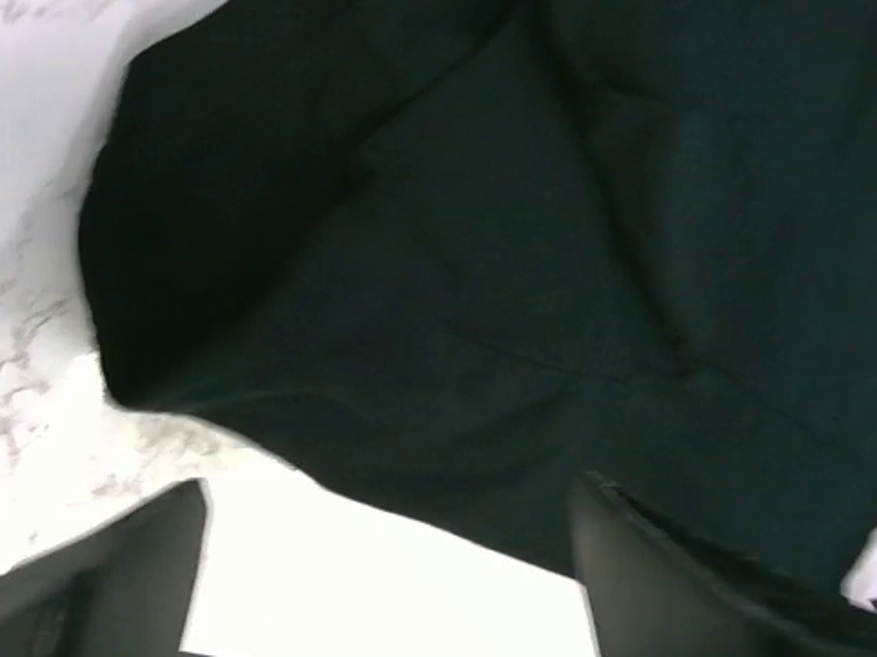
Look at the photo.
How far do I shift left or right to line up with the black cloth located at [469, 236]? Looks like 0.029 metres to the right.
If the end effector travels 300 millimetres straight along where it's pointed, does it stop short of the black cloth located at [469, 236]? nope
